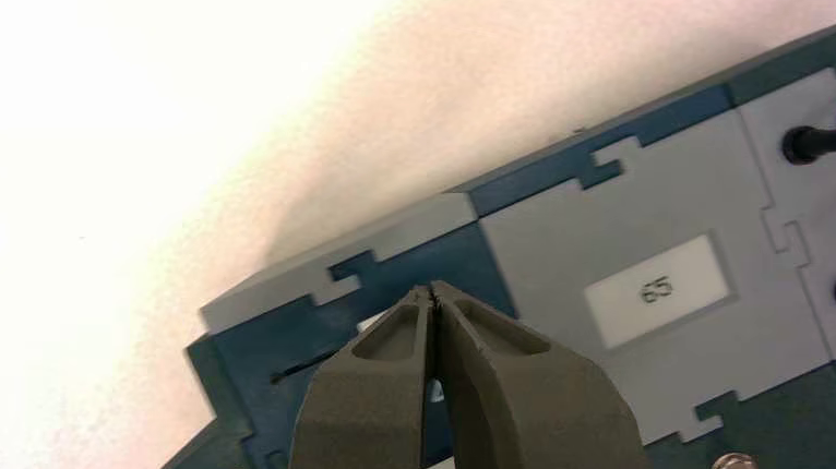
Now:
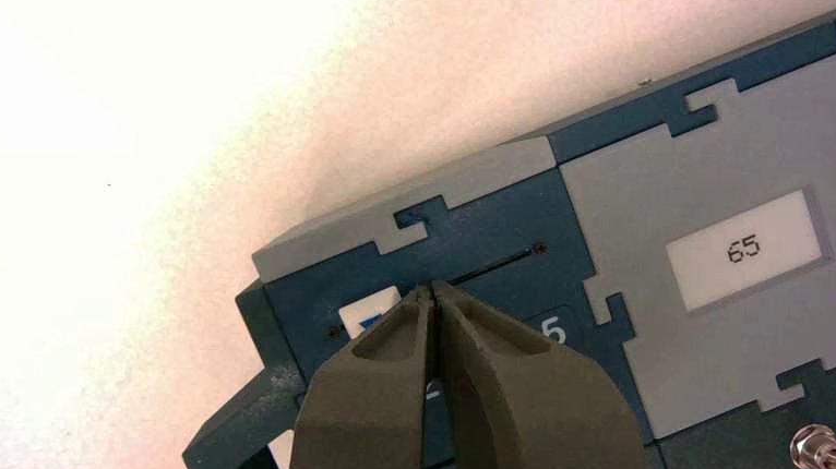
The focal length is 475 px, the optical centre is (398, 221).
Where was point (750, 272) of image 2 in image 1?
[663, 311]
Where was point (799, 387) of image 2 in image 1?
[716, 418]
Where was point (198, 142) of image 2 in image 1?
[166, 195]
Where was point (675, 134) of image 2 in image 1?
[585, 187]
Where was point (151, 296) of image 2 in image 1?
[123, 341]
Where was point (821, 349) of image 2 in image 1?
[734, 383]
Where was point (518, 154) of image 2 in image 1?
[442, 210]
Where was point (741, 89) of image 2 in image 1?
[644, 145]
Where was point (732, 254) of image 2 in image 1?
[647, 295]
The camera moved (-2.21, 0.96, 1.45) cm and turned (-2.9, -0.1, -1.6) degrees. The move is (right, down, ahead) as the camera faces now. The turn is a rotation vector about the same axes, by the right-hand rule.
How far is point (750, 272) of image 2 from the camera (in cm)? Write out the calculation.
Same point in image 1: (663, 311)
Lens distortion: small
With the camera's turn undone = (663, 311) rotated by (2.9, 0.1, 1.6) degrees = (660, 294)
Shift in x = 660 - 750 = -90 px
Pixels from centre = 660 - 398 = 262 px
Depth = (focal length × move right - pixels from centre × move ahead) / shift = (475 × (-2.21) - 262 × 1.45) / (-90) = (-1049.75 - 379.9) / (-90) = -1429.65 / (-90) = 15.9 cm
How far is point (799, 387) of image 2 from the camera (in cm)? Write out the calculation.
Same point in image 1: (716, 418)
Lens distortion: small
With the camera's turn undone = (716, 418) rotated by (2.9, 0.1, 1.6) degrees = (706, 399)
Shift in x = 706 - 799 = -93 px
Pixels from centre = 706 - 398 = 308 px
Depth = (focal length × move right - pixels from centre × move ahead) / shift = (475 × (-2.21) - 308 × 1.45) / (-93) = (-1049.75 - 446.6) / (-93) = -1496.35 / (-93) = 16.1 cm
